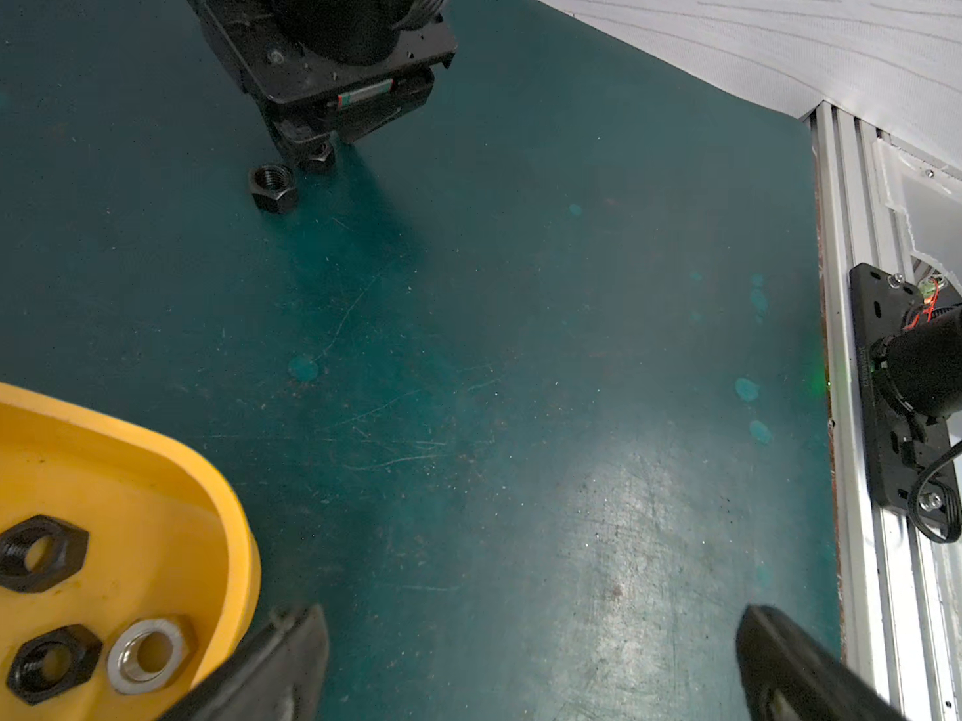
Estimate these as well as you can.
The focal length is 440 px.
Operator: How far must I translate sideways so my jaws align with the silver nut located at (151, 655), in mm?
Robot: Maybe 149 mm to the left.
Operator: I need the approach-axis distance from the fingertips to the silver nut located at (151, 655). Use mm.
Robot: Around 46 mm forward.
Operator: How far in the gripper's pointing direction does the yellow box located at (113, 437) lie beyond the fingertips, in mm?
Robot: Something like 59 mm.
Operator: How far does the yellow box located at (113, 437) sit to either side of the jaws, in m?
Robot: My estimate is 0.137 m to the left.
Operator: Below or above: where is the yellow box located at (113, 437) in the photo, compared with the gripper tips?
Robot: In the photo, the yellow box located at (113, 437) is above the gripper tips.
